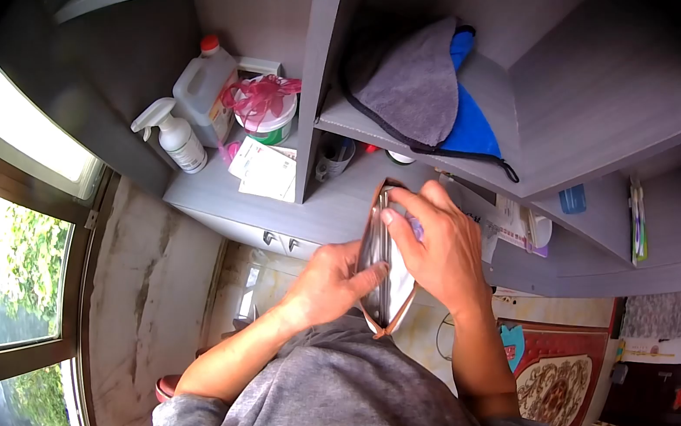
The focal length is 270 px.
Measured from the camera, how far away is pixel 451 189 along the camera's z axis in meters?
0.635

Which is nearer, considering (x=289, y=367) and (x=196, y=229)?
(x=289, y=367)

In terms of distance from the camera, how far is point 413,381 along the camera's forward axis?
9.62 inches

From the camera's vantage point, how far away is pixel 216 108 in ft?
1.475

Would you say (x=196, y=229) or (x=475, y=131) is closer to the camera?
(x=475, y=131)

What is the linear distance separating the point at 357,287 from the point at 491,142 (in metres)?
0.229

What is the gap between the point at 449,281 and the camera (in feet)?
0.728

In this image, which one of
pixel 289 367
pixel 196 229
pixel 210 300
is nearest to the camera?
pixel 289 367

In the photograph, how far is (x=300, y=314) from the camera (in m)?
0.243

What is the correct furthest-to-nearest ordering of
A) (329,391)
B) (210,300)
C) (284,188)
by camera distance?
1. (210,300)
2. (284,188)
3. (329,391)

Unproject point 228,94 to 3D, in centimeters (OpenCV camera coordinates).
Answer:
(-22.1, -23.6, 45.8)

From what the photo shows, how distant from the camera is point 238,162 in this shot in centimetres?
54.0

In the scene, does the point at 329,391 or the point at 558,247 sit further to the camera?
the point at 558,247

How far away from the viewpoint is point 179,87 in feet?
1.176

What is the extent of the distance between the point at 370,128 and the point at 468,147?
11.5cm

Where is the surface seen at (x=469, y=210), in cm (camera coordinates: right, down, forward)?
(31.1, -1.0, 59.3)

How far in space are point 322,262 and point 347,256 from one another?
26mm

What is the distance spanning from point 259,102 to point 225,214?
25.9 centimetres

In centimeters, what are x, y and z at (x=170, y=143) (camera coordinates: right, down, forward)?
(-31.7, -13.4, 41.2)

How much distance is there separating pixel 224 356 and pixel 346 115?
0.977 ft

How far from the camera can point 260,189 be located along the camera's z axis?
0.553 meters

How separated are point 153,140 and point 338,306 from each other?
0.444 m

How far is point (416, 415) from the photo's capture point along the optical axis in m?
0.190
